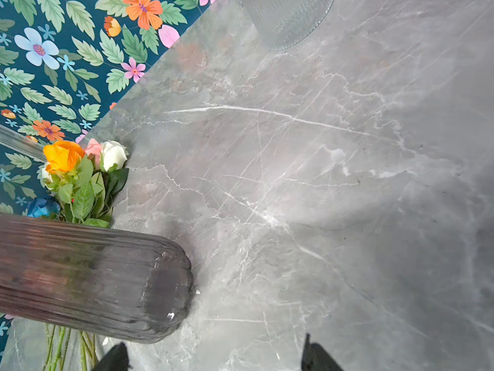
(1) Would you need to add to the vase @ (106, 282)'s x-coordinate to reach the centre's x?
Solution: yes
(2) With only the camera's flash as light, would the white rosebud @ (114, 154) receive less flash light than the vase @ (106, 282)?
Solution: yes
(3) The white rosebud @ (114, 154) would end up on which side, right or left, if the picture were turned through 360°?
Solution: left
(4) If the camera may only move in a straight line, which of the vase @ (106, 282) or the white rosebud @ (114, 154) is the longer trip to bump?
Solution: the white rosebud
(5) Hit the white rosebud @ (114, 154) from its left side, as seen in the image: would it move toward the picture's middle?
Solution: yes
